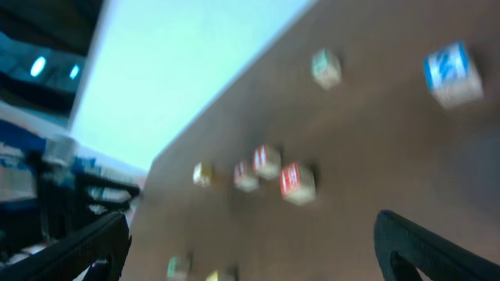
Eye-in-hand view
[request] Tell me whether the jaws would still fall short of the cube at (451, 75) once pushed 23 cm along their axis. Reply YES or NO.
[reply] NO.
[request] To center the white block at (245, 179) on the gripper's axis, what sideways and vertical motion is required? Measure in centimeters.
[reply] Left 0.5 cm, then down 14.8 cm.
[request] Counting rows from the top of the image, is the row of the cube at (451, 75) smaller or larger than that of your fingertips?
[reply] Smaller.
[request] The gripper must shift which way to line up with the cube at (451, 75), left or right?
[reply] Right.
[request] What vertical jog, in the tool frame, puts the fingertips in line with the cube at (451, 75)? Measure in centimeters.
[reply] Up 3.4 cm.
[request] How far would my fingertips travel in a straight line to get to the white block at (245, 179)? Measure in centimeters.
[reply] 30.0 cm.
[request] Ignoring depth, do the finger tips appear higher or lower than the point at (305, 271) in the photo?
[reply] Higher.
